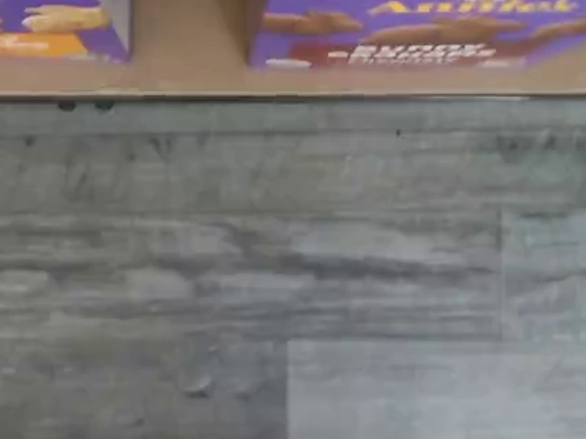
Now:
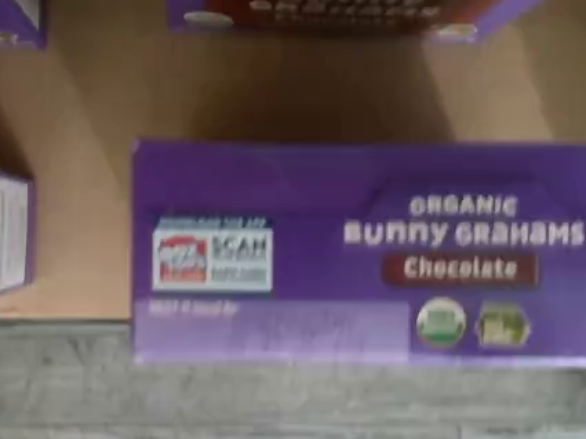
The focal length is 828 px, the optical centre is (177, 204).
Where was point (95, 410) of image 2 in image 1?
[175, 200]
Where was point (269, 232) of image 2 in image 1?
out of view
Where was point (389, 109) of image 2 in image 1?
out of view
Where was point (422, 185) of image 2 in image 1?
out of view
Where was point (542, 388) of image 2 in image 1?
[573, 177]
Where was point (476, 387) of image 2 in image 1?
[514, 176]
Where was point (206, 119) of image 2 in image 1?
out of view
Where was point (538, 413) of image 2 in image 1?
[569, 199]
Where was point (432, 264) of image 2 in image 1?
out of view
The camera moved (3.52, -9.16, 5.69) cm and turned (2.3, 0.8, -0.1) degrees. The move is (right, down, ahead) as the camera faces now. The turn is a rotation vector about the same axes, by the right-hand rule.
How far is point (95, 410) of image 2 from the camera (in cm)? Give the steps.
Same point in image 1: (175, 200)
Lens distortion: small
Corrected for the turn = (175, 200) rotated by (-2.3, -0.8, 0.1) degrees = (163, 233)
Disparity in y = 233 - 410 = -177 px
Pixels from centre = 233 - 204 = 29 px
Depth = (focal length * move down - pixels from centre * move ahead) / disparity = (828 * (-9.16) - 29 * 5.69) / (-177) = (-7584.48 - 165.01) / (-177) = -7749.49 / (-177) = 43.8 cm
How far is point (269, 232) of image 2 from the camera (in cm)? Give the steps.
Same point in image 1: out of view, so can't triangulate
Estimated depth ~ 17.1 cm
